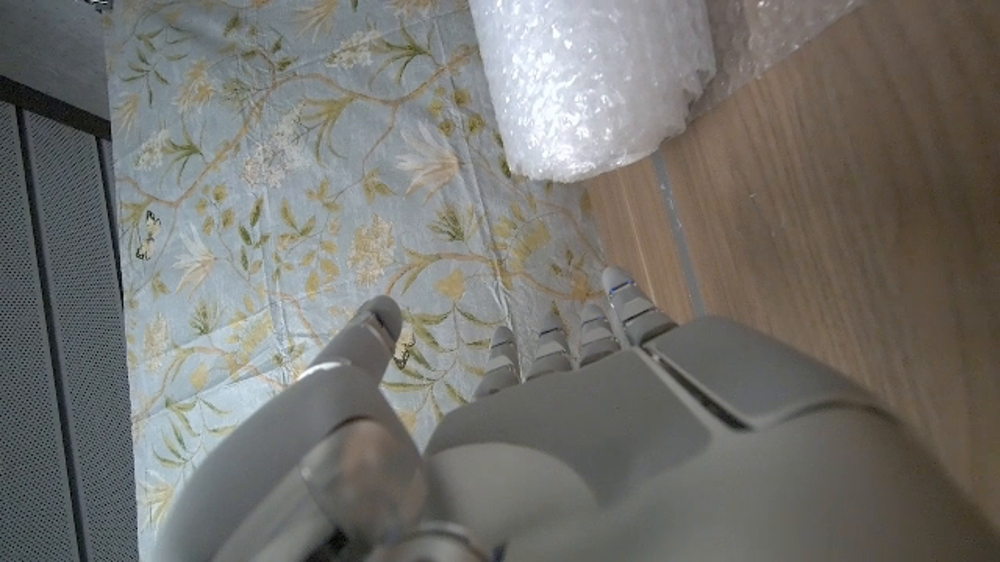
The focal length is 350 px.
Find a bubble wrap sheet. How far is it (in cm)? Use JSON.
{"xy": [599, 63], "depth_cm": 16.5}
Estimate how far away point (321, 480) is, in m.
0.05
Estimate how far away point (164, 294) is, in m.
0.60
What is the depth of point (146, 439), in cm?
57.8
